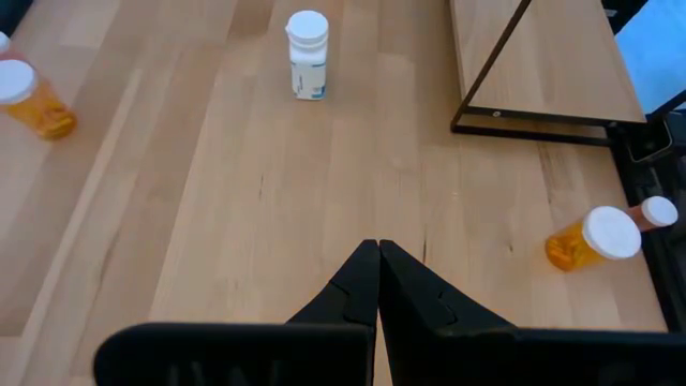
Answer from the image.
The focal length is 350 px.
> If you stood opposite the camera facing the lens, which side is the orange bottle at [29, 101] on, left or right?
Right
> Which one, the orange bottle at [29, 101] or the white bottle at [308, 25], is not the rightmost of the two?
The orange bottle
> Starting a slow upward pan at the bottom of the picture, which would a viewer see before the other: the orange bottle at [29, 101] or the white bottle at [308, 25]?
The orange bottle
